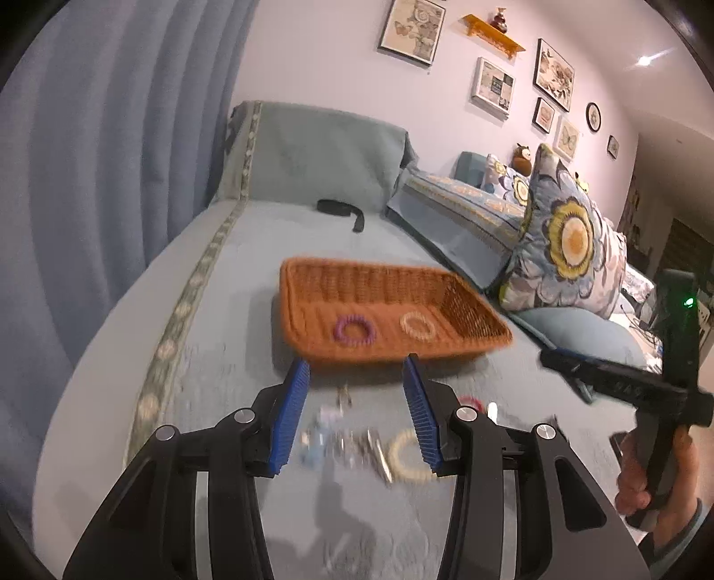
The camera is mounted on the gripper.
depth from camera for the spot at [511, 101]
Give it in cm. The spot at [511, 101] appears at a camera distance of 119cm.
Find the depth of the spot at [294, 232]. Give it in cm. The distance from the camera to the spot at [294, 232] is 70cm.
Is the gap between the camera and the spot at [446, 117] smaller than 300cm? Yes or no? yes
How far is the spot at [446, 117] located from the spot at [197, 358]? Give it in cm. In the real scene, the spot at [446, 117] and the spot at [197, 358] are separated by 156cm, point to point.
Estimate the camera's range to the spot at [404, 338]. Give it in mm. Relative to the camera, the spot at [404, 338] sits at a depth of 341mm.
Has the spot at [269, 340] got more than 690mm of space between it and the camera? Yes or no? no
